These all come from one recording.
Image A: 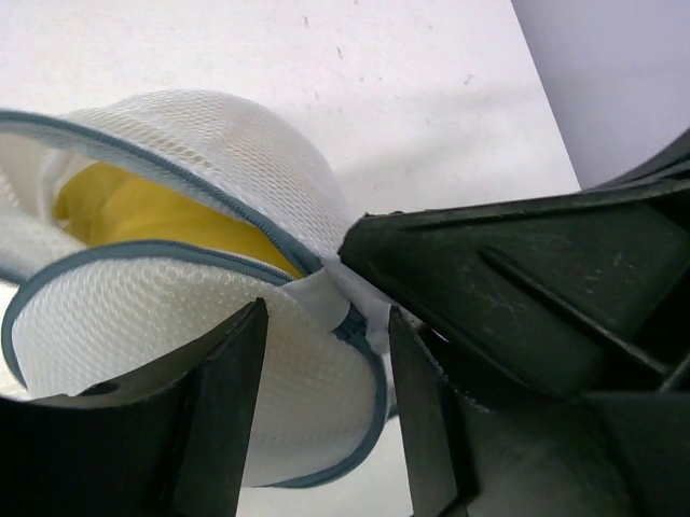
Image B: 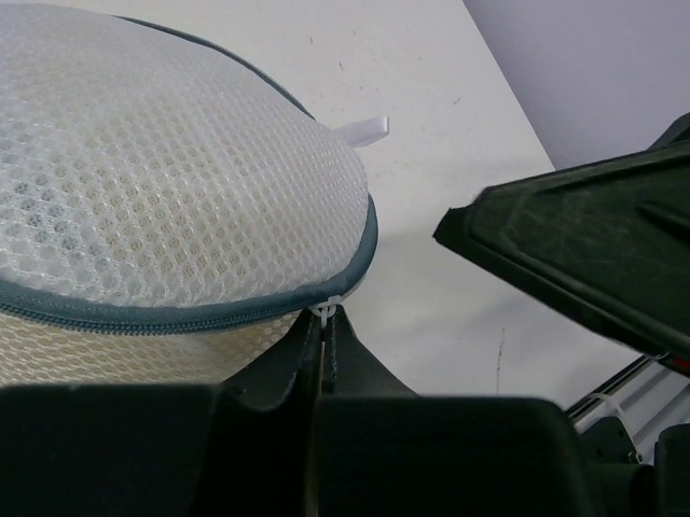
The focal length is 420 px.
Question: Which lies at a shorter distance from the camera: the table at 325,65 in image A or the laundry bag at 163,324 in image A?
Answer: The laundry bag sits closer.

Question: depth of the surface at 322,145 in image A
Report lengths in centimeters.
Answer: Its depth is about 33.6 centimetres.

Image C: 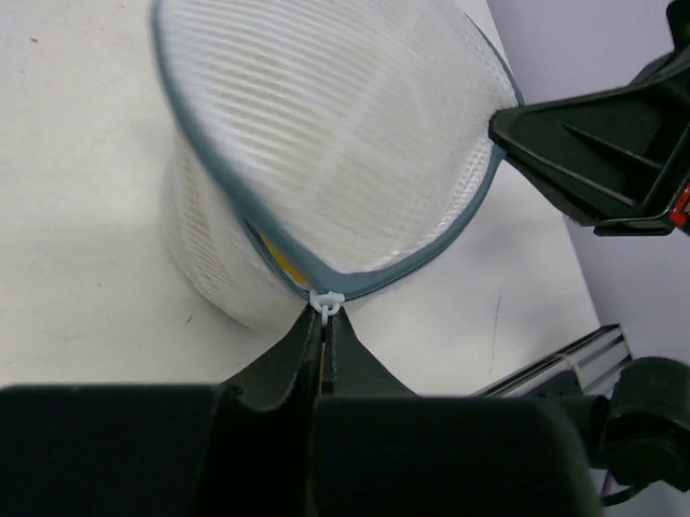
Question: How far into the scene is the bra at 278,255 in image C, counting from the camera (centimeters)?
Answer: Roughly 13.1 centimetres from the viewpoint.

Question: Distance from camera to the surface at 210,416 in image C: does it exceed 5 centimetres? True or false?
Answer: False.

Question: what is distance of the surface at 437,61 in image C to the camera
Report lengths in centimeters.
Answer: About 17.5 centimetres.

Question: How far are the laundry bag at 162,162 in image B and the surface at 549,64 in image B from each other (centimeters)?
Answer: I get 59.9 centimetres.

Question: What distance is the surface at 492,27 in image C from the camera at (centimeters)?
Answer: Maybe 64.6 centimetres.

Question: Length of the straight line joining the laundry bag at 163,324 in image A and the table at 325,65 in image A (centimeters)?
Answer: Just about 29.0 centimetres.

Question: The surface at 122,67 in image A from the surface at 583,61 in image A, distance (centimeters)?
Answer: approx 49.7 centimetres

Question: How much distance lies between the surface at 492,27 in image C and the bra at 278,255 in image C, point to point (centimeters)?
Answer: Best guess: 67.6 centimetres.

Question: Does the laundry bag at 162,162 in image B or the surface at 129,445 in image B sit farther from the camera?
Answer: the laundry bag at 162,162 in image B

